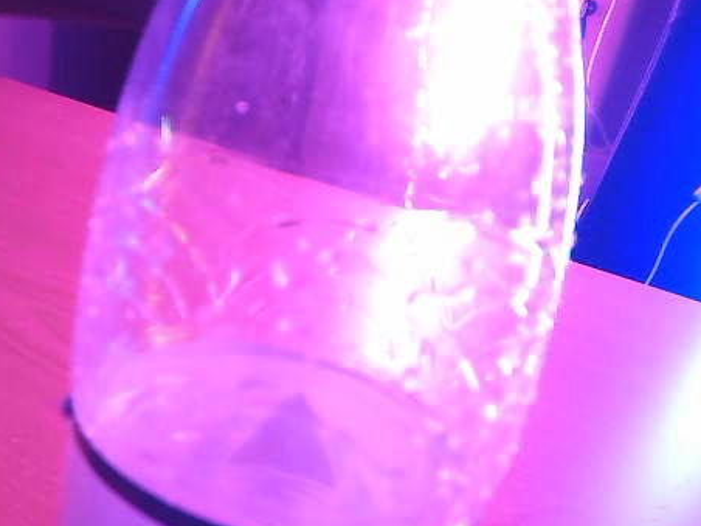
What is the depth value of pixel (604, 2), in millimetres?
1142 mm
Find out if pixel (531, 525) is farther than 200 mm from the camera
yes
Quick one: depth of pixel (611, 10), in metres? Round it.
1.14 m
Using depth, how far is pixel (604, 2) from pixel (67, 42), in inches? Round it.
49 in
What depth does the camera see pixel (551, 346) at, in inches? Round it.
18 in
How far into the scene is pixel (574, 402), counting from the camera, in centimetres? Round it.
39 cm
